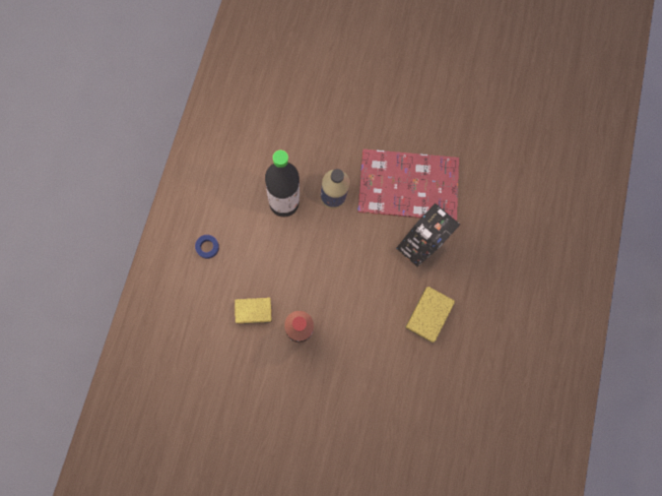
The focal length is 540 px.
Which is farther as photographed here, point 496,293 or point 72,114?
point 72,114

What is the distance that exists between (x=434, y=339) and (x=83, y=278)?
1358mm

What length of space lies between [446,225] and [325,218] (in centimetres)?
33.4

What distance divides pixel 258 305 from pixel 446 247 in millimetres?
486

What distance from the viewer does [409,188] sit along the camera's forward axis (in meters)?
1.39

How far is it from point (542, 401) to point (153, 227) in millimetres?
1021

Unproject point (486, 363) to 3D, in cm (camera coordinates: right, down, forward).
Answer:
(36.5, 27.3, 131.6)

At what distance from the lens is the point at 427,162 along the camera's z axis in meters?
1.41

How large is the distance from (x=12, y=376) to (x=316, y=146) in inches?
55.49

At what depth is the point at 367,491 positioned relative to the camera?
4.053ft

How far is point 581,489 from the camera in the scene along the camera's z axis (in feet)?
4.15

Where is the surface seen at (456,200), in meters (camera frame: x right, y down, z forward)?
(0.313, -0.120, 1.390)

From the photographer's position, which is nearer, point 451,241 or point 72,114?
point 451,241

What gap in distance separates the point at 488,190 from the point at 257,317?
663 mm

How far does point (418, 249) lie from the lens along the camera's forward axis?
1.25 meters

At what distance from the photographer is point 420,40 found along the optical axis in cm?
149.8

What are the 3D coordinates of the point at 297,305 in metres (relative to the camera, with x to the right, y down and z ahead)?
(-0.080, 0.140, 1.319)

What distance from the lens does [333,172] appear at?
1232 mm

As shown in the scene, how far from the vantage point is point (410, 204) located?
138.1cm

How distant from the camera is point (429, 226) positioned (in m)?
1.15
